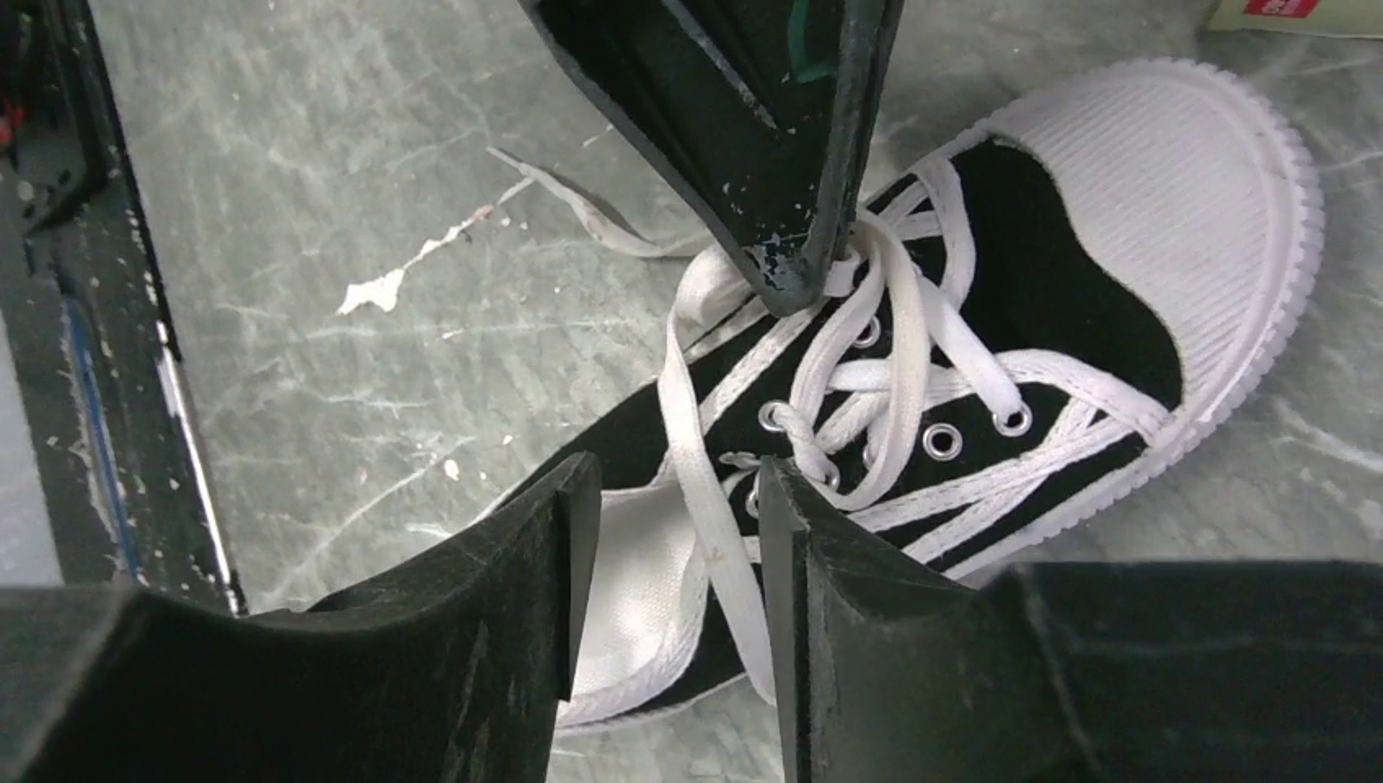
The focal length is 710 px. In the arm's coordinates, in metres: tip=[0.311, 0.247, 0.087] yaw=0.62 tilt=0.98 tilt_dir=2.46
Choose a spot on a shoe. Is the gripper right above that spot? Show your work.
Shoe: pixel (1069, 286)
Where the gripper would land: (693, 474)
Offset right in the picture ≈ 0.079 m
Offset up in the picture ≈ 0.042 m
Picture right, in the arm's axes = (cos(yaw), sin(yaw)) = (cos(0.62), sin(0.62)) = (0.814, 0.581)
Picture up, in the arm's axes = (-sin(yaw), cos(yaw)) = (-0.581, 0.814)
Move = offset right · picture right + offset up · picture up = 0.079 · (0.814, 0.581) + 0.042 · (-0.581, 0.814) = (0.040, 0.080) m
Target = tip + move = (0.311, 0.247) + (0.040, 0.080) = (0.351, 0.327) m
Distance to move = √(0.040² + 0.080²) = 0.089 m
Lined up (within 0.02 m)? 0.089 ≥ 0.02, so no
